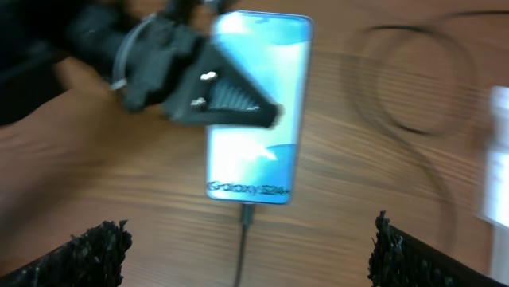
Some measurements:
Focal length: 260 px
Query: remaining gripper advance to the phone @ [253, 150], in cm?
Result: 11.0 centimetres
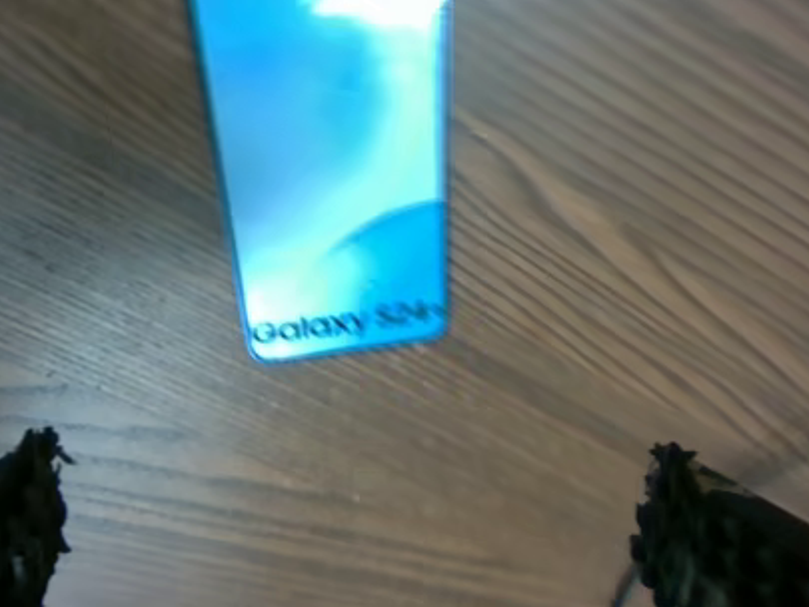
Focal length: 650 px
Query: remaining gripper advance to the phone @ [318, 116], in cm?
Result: 13.3 centimetres
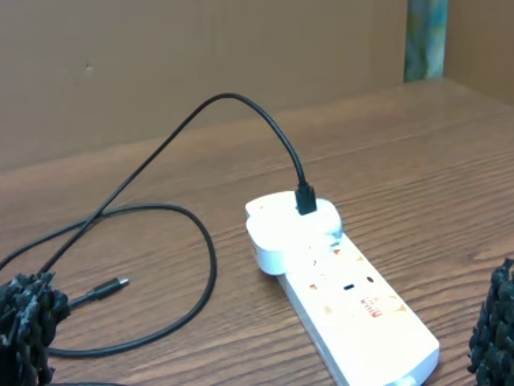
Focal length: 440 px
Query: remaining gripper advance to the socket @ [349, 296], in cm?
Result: 15.6 centimetres
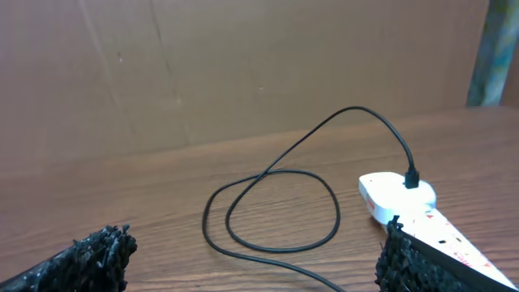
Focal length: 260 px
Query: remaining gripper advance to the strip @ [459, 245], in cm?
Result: 12.5 centimetres
